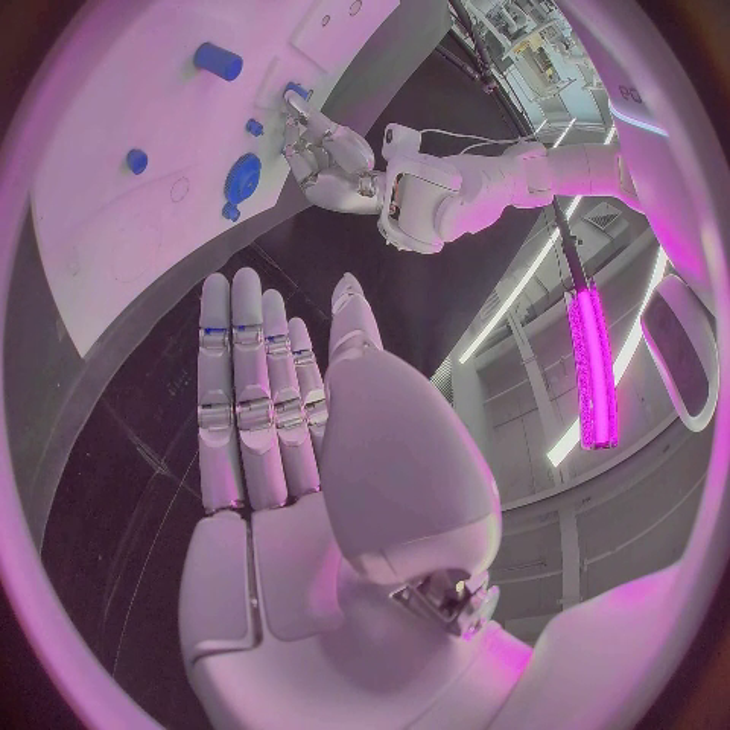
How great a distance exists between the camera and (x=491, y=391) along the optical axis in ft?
8.16

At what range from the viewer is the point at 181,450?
1.717ft

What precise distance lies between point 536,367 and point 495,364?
0.75 metres

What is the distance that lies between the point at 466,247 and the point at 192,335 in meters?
1.48

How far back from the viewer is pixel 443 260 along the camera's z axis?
1.13m

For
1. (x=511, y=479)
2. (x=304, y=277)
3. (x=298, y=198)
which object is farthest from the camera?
(x=511, y=479)

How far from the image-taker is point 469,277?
117.1 centimetres

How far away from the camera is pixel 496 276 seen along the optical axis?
114.9 cm

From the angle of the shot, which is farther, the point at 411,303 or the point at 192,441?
the point at 411,303

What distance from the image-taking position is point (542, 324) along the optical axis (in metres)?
2.24

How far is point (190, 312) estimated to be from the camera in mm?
656

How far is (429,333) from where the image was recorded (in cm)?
131.2

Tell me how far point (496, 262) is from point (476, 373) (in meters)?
1.77

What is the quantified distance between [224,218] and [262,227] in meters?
0.17

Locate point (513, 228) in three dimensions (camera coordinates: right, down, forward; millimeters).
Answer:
(1052, -737, 1042)

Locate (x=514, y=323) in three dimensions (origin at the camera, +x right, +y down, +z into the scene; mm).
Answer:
(2066, -435, 2227)

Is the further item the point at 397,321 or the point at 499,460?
the point at 499,460
